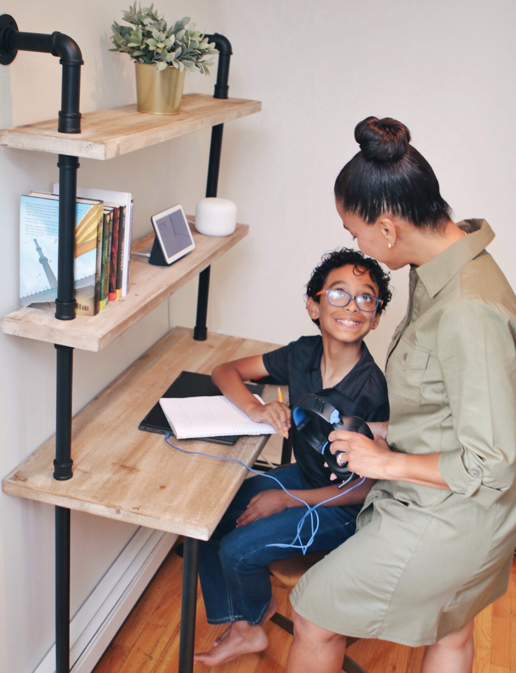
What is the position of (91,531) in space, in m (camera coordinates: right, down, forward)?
(-0.50, 0.59, 1.93)

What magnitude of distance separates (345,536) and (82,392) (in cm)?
82

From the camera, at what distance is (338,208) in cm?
136

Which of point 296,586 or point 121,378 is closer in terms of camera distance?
point 296,586

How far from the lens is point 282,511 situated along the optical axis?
1725 millimetres

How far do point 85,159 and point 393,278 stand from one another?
133 cm

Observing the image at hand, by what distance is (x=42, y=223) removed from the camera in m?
1.29

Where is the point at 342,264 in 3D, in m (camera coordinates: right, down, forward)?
(0.23, -0.20, 1.77)

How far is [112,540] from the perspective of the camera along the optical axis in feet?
6.89

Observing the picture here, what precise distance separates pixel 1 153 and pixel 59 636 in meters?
1.23

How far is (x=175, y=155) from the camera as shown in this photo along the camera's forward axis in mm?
2244

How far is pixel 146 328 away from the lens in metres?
2.20

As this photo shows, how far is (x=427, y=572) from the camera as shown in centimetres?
132

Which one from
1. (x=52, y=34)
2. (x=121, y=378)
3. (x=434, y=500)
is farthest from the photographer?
(x=121, y=378)

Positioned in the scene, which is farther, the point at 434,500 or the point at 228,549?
the point at 228,549

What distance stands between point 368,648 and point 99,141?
1.80m

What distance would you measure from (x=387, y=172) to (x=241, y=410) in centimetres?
84

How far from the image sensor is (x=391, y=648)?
6.90ft

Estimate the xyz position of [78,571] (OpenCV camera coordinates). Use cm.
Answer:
(-53, 70, 189)

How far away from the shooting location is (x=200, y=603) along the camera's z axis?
2203 millimetres

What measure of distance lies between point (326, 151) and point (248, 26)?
546 millimetres

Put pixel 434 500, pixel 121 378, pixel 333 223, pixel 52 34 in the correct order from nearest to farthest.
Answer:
1. pixel 52 34
2. pixel 434 500
3. pixel 121 378
4. pixel 333 223

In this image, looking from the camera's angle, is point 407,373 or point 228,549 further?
point 228,549
